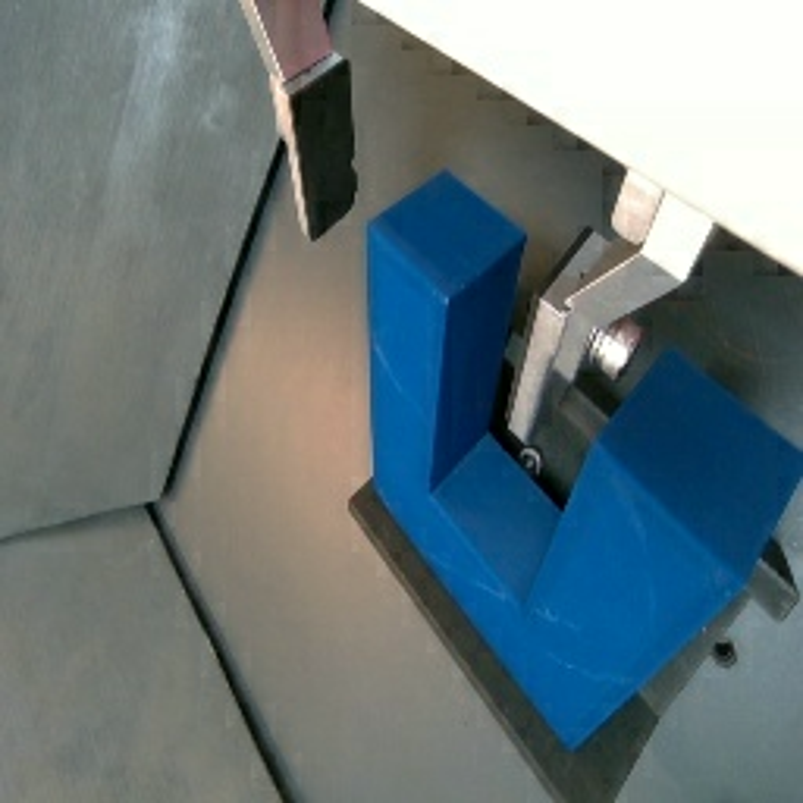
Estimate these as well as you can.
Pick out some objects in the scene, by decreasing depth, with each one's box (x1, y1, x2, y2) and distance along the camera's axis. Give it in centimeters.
- dark metal base plate: [348, 483, 659, 803], 15.7 cm
- blue U-shaped block: [367, 173, 803, 750], 8.8 cm

